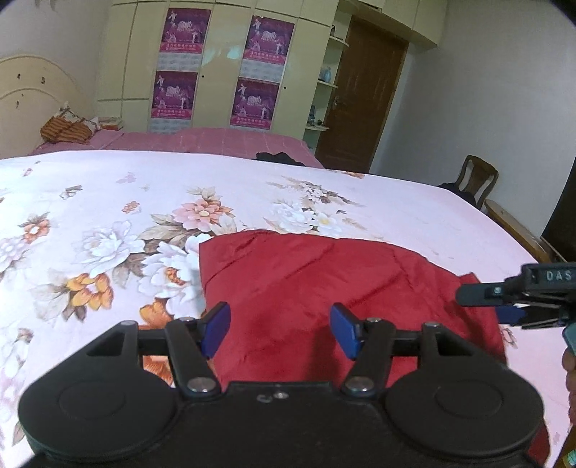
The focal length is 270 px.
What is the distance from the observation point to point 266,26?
5.615 ft

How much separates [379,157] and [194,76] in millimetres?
2486

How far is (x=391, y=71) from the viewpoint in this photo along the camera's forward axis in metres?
2.583

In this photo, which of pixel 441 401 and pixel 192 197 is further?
pixel 192 197

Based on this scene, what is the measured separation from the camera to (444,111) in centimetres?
215.7

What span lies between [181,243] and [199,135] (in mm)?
1537

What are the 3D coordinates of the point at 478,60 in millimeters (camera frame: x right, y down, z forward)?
(1872, -1802, 1580)

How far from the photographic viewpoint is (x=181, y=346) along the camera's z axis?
0.078 metres

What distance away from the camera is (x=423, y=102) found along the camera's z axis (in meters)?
2.432

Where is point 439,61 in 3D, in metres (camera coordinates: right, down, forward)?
(1.731, -2.074, 2.076)

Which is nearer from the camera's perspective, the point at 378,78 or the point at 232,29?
the point at 232,29

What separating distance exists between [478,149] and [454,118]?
1.510 ft

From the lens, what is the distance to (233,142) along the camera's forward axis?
158.3cm

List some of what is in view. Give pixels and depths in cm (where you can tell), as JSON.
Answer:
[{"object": "red quilted jacket", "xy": [324, 288]}, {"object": "floral bedsheet", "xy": [108, 202], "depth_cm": 33.8}]

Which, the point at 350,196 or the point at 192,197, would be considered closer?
the point at 192,197

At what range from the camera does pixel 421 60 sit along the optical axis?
233.1 cm

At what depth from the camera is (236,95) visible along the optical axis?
6.696 ft

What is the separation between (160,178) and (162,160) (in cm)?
9.6
